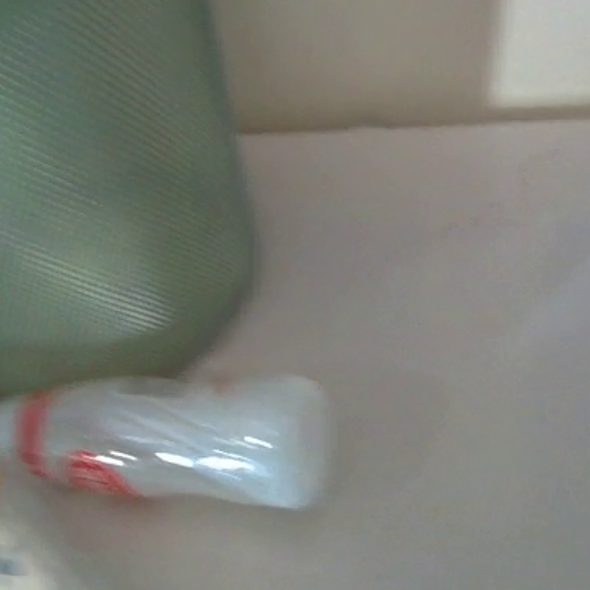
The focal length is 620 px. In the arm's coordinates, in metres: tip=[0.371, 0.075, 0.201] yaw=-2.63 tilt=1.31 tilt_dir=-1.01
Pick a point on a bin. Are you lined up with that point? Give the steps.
Bin: at (43, 185)
Where the gripper would land if lowered vertically: below the picture
Error right in the picture: about -0.110 m
Error up in the picture: about 0.149 m
Picture right, in the arm's axes = (cos(yaw), sin(yaw)) = (cos(-2.63), sin(-2.63)) = (-0.872, -0.490)
Picture up, in the arm's axes = (-sin(yaw), cos(yaw)) = (0.490, -0.872)
Move = error right * picture right + error up * picture up = -0.110 * (-0.872, -0.490) + 0.149 * (0.490, -0.872) = (0.169, -0.076) m
Target = tip + move = (0.371, 0.075) + (0.169, -0.076) = (0.540, -0.001) m
Length of the move = sqrt(0.169^2 + (-0.076)^2) = 0.185 m
Lined up (within 0.02 m)? 0.185 >= 0.02, so no
